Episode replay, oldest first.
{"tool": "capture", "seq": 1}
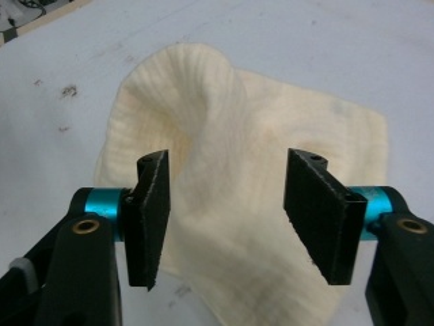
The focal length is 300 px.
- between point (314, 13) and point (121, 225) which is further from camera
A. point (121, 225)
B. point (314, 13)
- B
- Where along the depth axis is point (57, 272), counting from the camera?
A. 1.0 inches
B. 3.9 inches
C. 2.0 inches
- C
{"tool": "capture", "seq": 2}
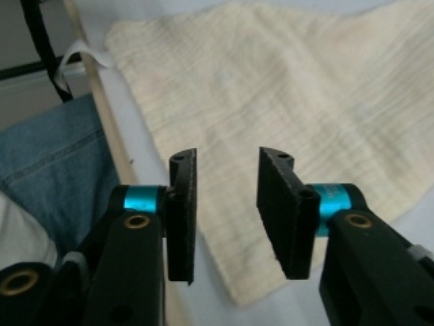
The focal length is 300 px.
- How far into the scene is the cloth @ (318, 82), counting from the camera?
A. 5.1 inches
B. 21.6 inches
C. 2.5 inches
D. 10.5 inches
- D
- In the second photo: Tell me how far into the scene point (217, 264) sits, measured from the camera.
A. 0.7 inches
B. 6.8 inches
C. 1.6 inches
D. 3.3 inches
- B
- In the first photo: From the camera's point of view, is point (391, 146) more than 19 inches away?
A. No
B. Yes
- A
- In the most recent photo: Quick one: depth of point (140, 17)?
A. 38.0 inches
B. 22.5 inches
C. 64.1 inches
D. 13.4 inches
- D
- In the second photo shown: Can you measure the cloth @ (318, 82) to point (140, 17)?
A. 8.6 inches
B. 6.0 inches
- A
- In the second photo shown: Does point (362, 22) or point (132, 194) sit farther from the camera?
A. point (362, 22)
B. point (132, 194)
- A
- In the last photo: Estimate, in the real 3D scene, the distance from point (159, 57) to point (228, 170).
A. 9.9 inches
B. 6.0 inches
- B
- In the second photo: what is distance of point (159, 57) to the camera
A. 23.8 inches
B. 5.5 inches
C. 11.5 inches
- C
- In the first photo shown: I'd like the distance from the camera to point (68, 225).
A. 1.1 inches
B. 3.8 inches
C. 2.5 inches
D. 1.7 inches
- C
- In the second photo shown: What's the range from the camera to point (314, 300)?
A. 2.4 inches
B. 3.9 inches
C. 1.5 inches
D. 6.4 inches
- D
